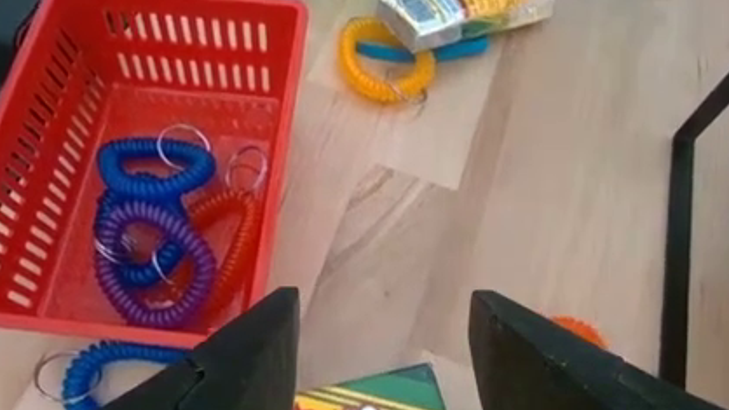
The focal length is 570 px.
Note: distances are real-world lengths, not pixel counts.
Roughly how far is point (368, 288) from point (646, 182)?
15.1 cm

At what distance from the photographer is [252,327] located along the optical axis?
0.273 feet

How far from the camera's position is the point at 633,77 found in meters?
0.315

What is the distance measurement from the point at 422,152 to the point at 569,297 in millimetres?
96

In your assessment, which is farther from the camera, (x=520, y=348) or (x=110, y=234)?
(x=110, y=234)

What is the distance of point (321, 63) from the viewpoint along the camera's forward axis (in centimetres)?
30.3

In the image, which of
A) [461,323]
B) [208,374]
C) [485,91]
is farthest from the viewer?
[485,91]

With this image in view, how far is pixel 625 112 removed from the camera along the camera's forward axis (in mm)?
304

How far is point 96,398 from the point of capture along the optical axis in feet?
0.718

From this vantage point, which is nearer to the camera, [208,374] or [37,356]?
[208,374]

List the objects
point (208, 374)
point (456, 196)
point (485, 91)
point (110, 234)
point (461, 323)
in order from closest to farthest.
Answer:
point (208, 374)
point (110, 234)
point (461, 323)
point (456, 196)
point (485, 91)

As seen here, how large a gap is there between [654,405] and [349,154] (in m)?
0.225

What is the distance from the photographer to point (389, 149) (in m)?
0.282

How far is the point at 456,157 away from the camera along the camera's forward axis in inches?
11.15

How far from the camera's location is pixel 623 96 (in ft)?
1.012

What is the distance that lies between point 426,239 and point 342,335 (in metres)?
0.059

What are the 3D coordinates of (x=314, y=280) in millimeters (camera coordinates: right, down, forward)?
(-22, 33, 250)

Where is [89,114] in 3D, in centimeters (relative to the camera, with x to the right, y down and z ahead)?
(-13.2, -4.4, 26.7)

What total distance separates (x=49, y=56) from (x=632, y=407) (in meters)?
0.253

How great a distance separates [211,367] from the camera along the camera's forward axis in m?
0.070

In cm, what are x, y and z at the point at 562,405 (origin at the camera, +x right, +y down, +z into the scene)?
(2.5, 2.5, 7.2)

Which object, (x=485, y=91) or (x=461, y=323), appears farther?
(x=485, y=91)

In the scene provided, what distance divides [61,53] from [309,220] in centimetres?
13.2
